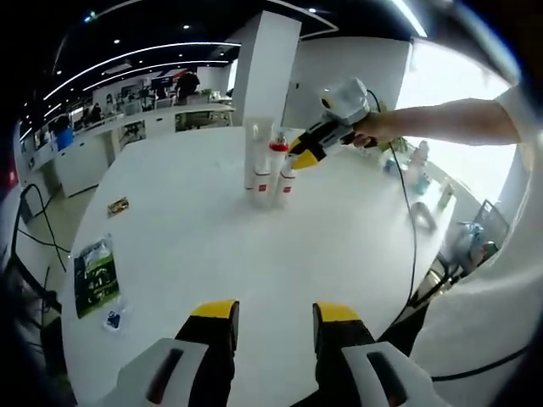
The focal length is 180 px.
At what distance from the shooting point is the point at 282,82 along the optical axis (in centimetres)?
215.3

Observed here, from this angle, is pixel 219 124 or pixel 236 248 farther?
pixel 219 124

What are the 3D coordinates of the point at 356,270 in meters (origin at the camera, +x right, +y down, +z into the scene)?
(0.143, 0.088, 0.295)

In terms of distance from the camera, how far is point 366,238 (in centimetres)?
36.6

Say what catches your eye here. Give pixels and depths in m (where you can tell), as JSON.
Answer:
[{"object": "red cap", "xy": [278, 147], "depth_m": 0.346}, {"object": "white table", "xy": [212, 220], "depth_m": 0.335}, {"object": "tall clear tube", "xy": [256, 157]}, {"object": "small card", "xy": [118, 206]}, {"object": "green packet", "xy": [95, 275]}, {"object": "white bottle", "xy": [288, 180], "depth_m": 0.352}]

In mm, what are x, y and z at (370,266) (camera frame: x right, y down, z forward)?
(178, 86, 305)

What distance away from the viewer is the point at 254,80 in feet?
6.416

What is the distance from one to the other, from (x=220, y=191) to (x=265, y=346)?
348mm

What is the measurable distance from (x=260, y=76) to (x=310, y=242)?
8.866ft

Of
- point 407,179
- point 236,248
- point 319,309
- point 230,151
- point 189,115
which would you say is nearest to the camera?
point 319,309

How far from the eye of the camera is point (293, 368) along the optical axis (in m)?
0.162

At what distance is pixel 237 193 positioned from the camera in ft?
1.369

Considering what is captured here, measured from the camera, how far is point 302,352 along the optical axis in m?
0.180

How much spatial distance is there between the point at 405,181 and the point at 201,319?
1029 millimetres

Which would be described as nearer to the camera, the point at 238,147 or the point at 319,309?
the point at 319,309

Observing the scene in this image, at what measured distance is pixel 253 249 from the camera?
0.298 meters

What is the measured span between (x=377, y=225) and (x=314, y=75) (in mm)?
3225

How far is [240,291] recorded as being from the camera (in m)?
0.236
